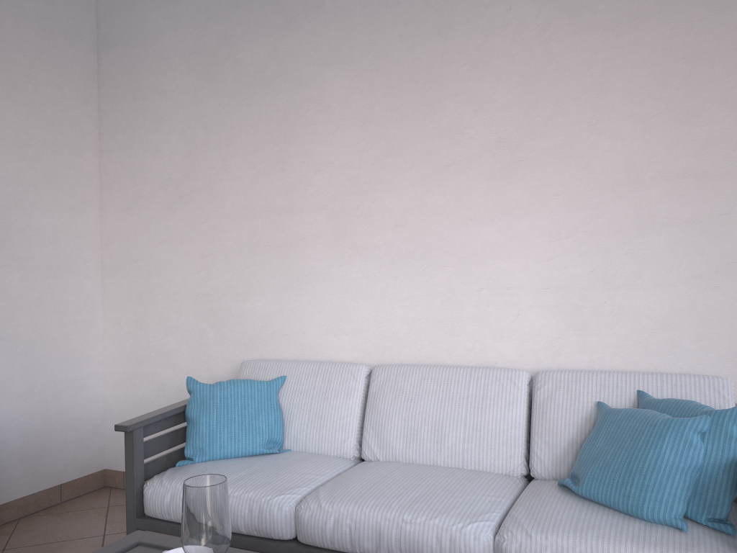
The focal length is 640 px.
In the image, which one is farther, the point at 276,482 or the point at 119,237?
the point at 119,237

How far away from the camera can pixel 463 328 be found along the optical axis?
2696 millimetres

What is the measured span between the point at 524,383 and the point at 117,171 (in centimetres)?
249

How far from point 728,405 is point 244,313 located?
2113 millimetres

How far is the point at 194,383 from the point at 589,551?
1648 mm

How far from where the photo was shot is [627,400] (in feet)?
7.22

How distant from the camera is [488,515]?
6.35 ft

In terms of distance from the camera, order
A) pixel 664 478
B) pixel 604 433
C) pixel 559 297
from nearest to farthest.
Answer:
pixel 664 478
pixel 604 433
pixel 559 297

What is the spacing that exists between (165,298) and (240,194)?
718 millimetres

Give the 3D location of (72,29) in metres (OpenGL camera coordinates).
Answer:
(-1.61, 1.34, -3.46)

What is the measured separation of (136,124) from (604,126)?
242cm

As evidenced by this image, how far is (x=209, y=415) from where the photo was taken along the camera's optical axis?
258 centimetres

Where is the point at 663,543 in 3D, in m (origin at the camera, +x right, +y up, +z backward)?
(0.78, -0.70, -1.68)

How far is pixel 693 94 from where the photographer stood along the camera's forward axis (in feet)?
7.63

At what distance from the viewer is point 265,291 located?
10.2 ft

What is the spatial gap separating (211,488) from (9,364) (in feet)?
8.00

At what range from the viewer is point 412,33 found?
9.16ft

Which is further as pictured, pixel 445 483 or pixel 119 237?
pixel 119 237

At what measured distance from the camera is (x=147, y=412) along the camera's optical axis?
345 cm

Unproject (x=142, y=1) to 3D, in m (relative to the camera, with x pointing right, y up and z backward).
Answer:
(-1.23, 1.49, -3.46)

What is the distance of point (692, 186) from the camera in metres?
2.33

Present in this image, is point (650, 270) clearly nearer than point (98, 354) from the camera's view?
Yes

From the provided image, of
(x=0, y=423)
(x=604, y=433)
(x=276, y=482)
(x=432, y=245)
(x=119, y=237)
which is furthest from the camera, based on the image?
(x=119, y=237)
